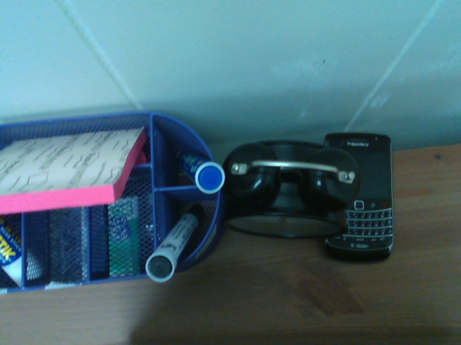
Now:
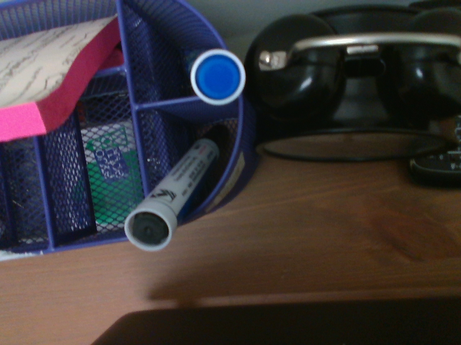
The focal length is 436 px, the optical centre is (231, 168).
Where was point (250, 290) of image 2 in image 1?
[209, 332]
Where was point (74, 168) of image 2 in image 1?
[100, 227]
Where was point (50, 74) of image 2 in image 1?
[112, 167]
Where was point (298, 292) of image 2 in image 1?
[245, 335]
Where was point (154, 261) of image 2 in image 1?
[137, 308]
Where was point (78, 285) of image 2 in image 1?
[73, 325]
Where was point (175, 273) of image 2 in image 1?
[153, 318]
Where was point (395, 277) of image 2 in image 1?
[315, 325]
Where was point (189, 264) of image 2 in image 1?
[165, 310]
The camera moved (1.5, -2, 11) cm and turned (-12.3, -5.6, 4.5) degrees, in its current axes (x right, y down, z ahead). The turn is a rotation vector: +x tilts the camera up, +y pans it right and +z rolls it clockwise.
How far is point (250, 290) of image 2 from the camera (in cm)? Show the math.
Same point in image 1: (209, 332)
Lens distortion: small
Without the rotation = (209, 332) rotated by (12.3, 5.6, -4.5) degrees = (260, 231)
Shift in y = 231 - 290 = -59 px
Pixels from centre = 231 - 168 = 63 px
Depth = (focal length · move down - pixels from centre · move ahead) / shift = (436 · (-2) - 63 · 11) / (-59) = (-872 - 693) / (-59) = -1565 / (-59) = 26.5 cm
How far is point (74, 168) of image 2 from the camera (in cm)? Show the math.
Same point in image 1: (100, 227)
Lens distortion: small
Without the rotation = (100, 227) rotated by (12.3, 5.6, -4.5) degrees = (147, 141)
Shift in x = 147 - 74 = 73 px
Pixels from centre = 147 - 231 = -84 px
Depth = (focal length · move right - pixels from centre · move ahead) / shift = (436 · 1.5 - (-84) · 11) / 73 = (654 - (-924)) / 73 = 1578 / 73 = 21.6 cm
